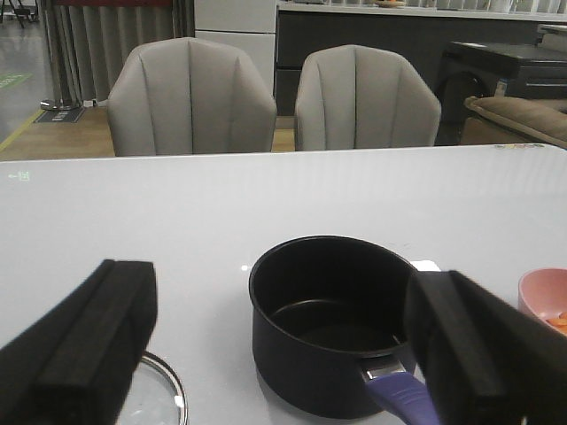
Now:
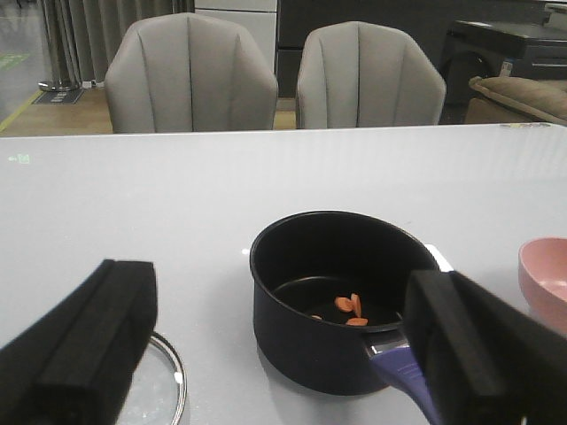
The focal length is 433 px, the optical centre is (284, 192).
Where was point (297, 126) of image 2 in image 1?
[295, 145]
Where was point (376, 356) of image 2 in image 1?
[371, 381]
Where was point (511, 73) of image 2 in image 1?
[506, 93]
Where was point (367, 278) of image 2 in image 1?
[363, 301]
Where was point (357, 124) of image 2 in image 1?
[354, 144]
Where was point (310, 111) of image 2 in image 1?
[308, 132]
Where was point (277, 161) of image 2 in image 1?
[276, 183]
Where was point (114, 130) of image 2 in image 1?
[116, 151]
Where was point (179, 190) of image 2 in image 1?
[180, 213]
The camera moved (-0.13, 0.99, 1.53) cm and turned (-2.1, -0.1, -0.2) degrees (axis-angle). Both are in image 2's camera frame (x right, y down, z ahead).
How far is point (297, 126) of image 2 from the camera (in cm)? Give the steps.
In image 1: (295, 145)
Lens distortion: small
Corrected for the turn = (295, 145) rotated by (2.1, 0.1, 0.2) degrees = (296, 129)
Parallax in y = 129 - 126 = 3 px, too small to triangulate
Depth by eye ≈ 130.1 cm
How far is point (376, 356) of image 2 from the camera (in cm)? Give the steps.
In image 1: (371, 381)
Lens distortion: small
Corrected for the turn = (371, 381) rotated by (2.1, 0.1, 0.2) degrees = (370, 363)
Parallax in y = 363 - 356 = 7 px, too small to triangulate
Depth by eye ≈ 31.1 cm
